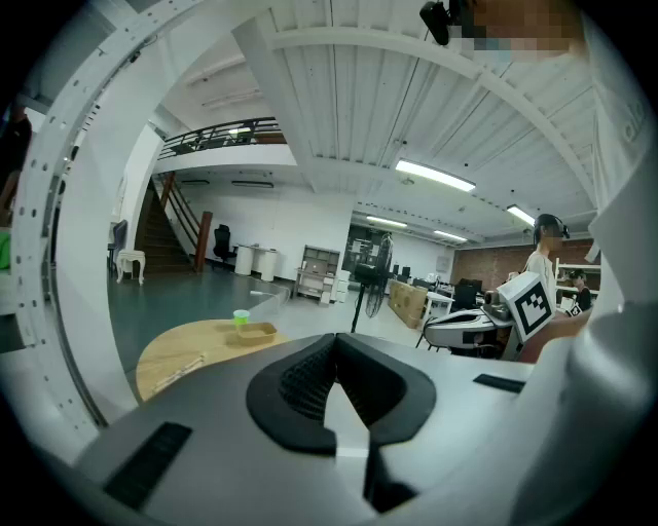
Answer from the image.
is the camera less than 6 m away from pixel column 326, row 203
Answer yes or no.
yes
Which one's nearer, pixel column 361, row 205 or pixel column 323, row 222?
pixel column 323, row 222
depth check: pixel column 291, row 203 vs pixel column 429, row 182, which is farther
pixel column 291, row 203
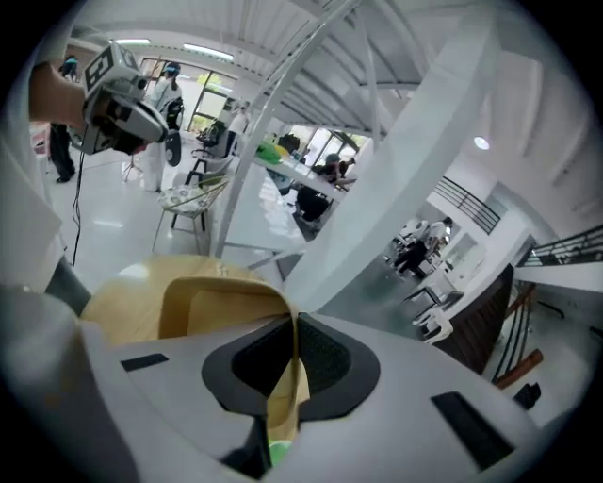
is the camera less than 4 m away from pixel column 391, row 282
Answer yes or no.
yes
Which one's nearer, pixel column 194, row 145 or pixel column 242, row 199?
pixel column 242, row 199
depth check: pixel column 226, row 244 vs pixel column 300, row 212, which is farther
pixel column 300, row 212
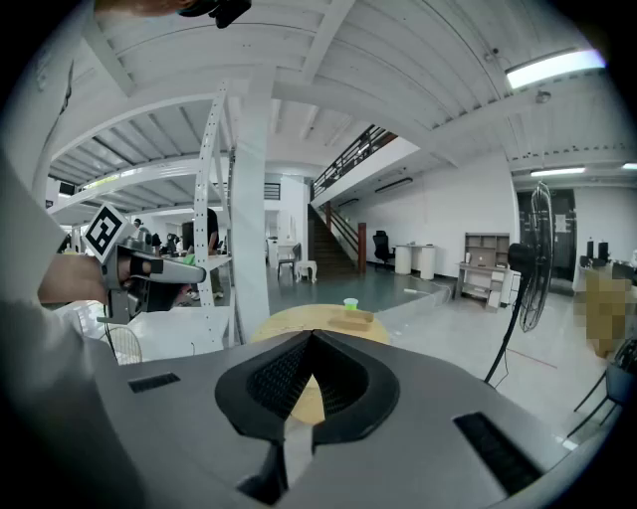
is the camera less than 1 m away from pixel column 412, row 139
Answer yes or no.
no
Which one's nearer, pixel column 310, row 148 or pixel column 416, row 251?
pixel column 416, row 251
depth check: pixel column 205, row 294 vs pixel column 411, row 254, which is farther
pixel column 411, row 254
